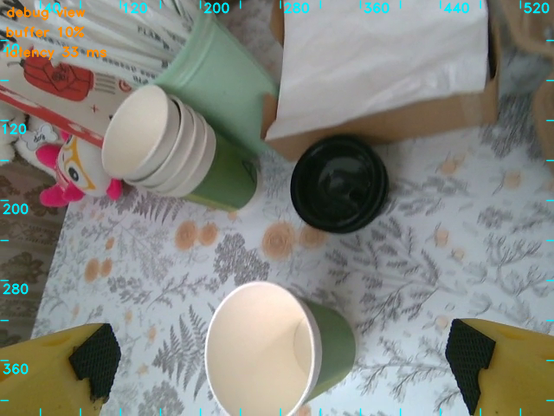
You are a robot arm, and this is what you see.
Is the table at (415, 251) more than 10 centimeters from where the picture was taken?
yes
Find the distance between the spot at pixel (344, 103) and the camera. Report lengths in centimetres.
Approximately 30.7 centimeters.
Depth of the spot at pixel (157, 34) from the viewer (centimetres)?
Depth: 27.9 centimeters.
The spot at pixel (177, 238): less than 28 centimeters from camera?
no
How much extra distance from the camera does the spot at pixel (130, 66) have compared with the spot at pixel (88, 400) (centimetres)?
Estimated 21.0 centimeters.
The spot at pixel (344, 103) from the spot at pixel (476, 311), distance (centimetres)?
The distance is about 20.1 centimeters.
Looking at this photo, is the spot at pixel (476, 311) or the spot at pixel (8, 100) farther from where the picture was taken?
Probably the spot at pixel (8, 100).
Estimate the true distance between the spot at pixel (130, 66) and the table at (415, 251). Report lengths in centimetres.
29.3 centimeters
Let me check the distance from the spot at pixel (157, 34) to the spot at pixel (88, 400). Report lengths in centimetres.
Estimated: 28.1 centimeters.
